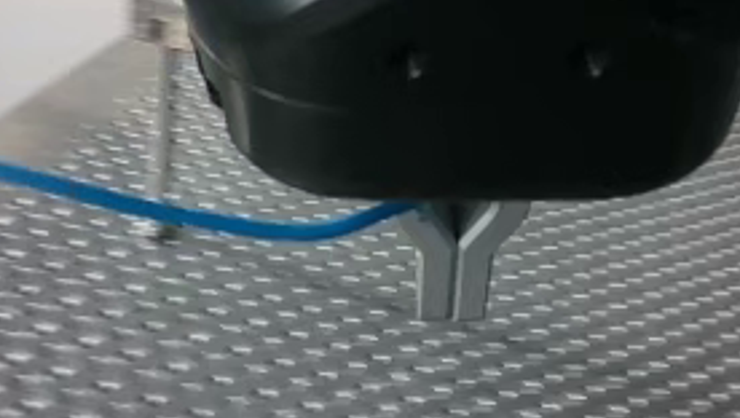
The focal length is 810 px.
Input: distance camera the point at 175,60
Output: 37.3 centimetres
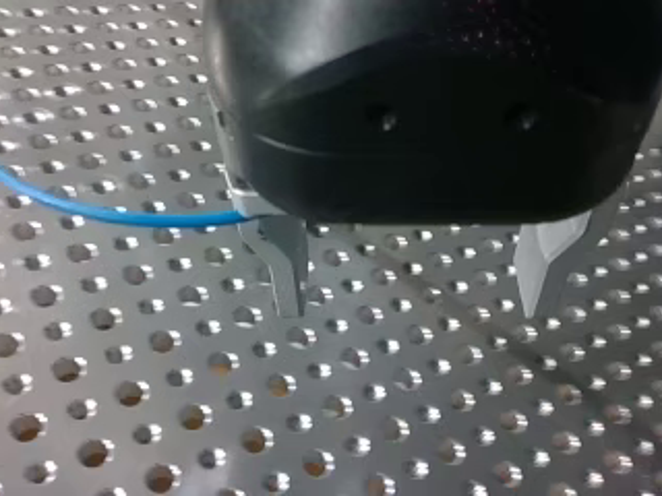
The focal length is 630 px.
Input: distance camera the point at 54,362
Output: 19.2 centimetres
